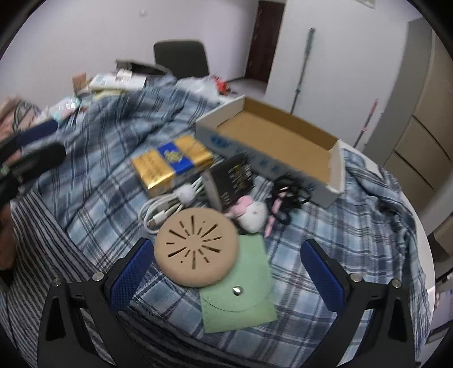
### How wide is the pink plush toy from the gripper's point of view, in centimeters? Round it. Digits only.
4

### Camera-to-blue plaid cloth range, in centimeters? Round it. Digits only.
19

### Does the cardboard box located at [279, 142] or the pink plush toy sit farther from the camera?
cardboard box

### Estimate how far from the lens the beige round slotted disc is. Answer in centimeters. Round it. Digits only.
15

